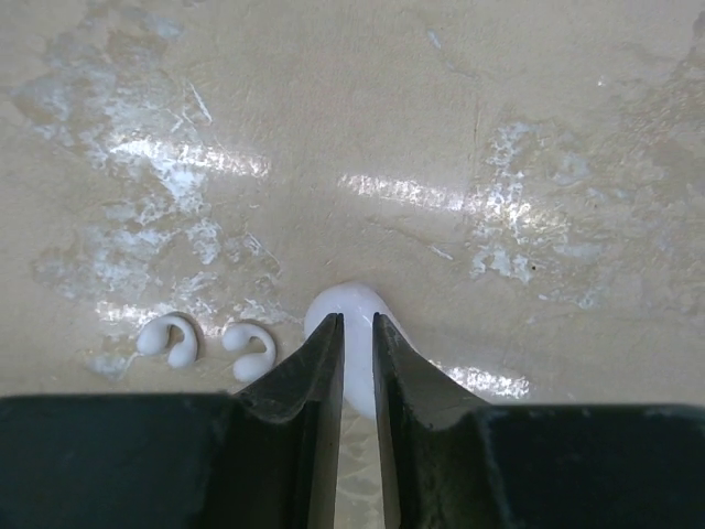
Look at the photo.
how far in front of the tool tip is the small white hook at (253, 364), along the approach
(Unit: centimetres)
1.5 centimetres.
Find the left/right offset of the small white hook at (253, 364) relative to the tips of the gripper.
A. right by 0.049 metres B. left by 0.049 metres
B
